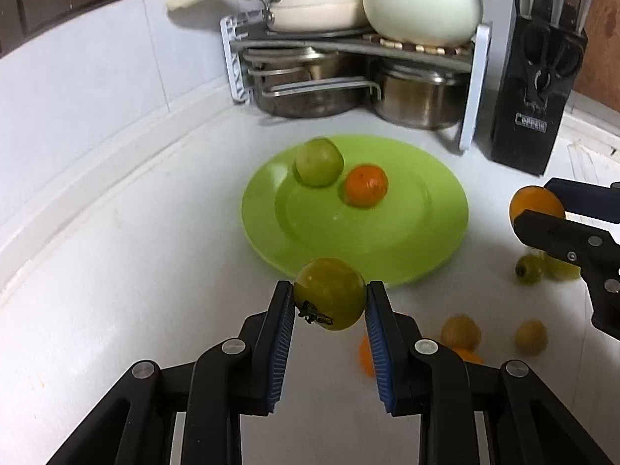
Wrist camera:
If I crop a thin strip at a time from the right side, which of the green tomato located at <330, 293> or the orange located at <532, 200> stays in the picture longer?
the green tomato
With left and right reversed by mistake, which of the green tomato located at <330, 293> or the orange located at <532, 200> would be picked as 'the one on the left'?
the orange
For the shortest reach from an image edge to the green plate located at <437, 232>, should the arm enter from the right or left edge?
right
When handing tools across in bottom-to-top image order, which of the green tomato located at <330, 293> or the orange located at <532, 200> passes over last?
the orange
